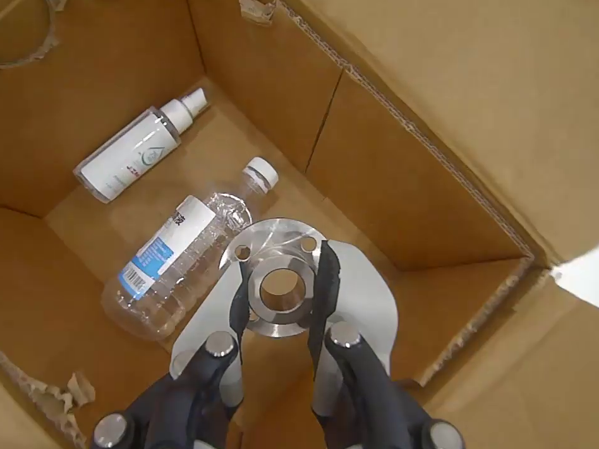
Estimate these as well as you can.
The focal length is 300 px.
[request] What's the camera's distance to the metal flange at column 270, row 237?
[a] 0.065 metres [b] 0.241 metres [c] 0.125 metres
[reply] [c]
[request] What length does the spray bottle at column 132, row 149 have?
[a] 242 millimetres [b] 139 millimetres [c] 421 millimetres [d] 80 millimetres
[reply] [b]
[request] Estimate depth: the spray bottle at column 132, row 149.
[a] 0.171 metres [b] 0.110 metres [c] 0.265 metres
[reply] [c]
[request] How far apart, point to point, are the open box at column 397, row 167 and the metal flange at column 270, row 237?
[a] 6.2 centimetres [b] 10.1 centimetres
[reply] [b]
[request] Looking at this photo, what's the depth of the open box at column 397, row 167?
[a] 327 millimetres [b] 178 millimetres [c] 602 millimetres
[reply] [b]
